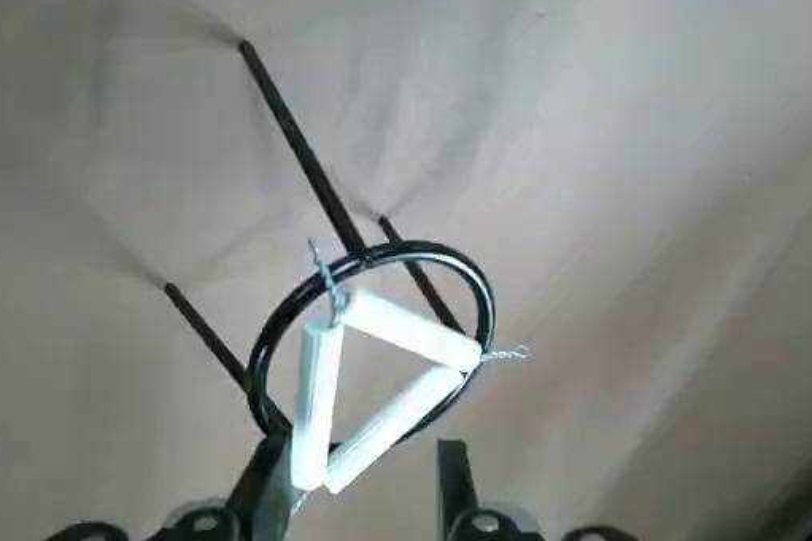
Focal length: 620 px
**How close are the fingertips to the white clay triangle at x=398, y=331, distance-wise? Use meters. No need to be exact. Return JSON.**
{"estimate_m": 0.04}

